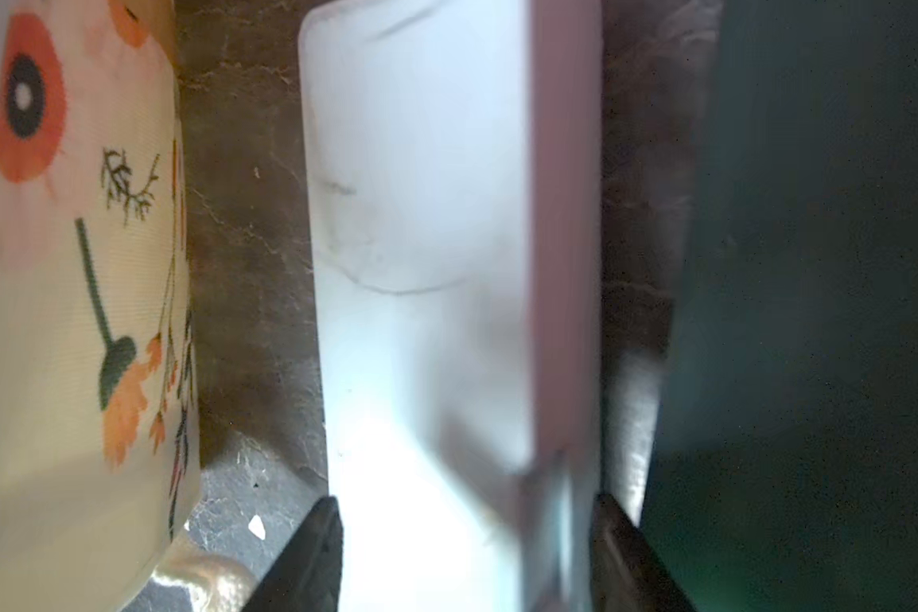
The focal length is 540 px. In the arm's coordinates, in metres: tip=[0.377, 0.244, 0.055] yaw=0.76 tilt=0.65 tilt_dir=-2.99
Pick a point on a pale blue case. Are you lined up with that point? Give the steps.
Pale blue case: at (446, 134)
Spot straight below the gripper: (479, 516)
Offset right in the image ~ -0.007 m
Offset up in the image ~ 0.067 m
Image right, in the arm's axes = (cos(yaw), sin(yaw)) = (cos(0.76), sin(0.76)) = (0.725, 0.689)
Image up, in the arm's axes = (-sin(yaw), cos(yaw)) = (-0.689, 0.725)
Move = offset right * image right + offset up * image up = -0.007 * (0.725, 0.689) + 0.067 * (-0.689, 0.725) = (-0.051, 0.044) m
Goal = tip + move = (0.377, 0.244) + (-0.051, 0.044) = (0.326, 0.288) m
Length of the move = sqrt((-0.051)**2 + 0.044**2) = 0.067 m
Lined up (within 0.02 m)? 0.067 >= 0.02, so no
